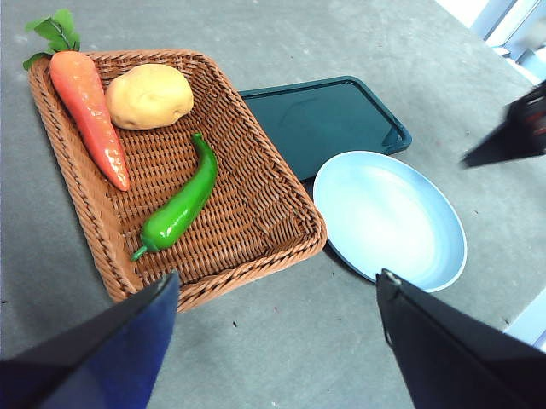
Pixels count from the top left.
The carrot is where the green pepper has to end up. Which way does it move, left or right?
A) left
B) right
A
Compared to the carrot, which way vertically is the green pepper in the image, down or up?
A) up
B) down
B
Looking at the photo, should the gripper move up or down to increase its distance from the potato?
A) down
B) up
A
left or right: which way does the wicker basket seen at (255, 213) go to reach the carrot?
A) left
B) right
A
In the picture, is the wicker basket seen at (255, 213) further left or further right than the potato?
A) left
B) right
B
